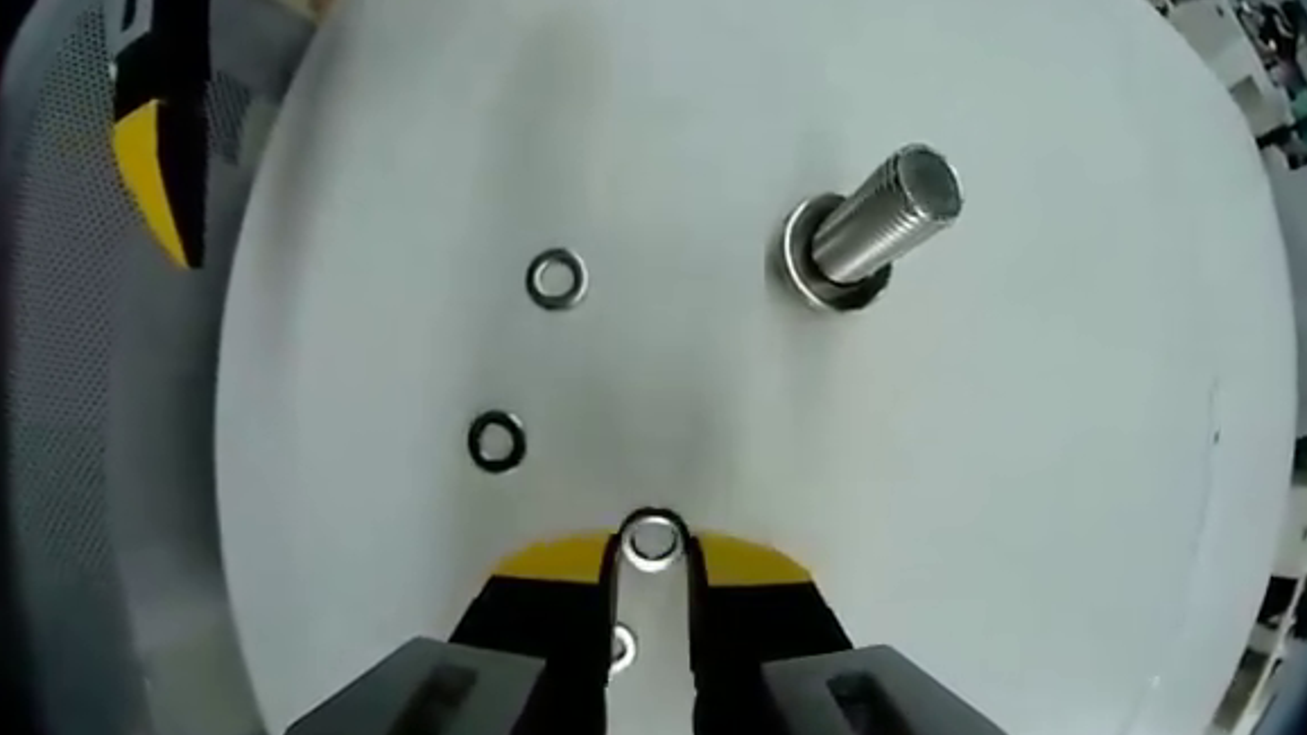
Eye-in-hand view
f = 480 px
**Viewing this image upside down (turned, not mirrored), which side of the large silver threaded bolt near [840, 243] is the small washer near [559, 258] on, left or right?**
right

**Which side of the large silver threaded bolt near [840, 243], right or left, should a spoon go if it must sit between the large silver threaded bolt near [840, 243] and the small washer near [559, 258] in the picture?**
left

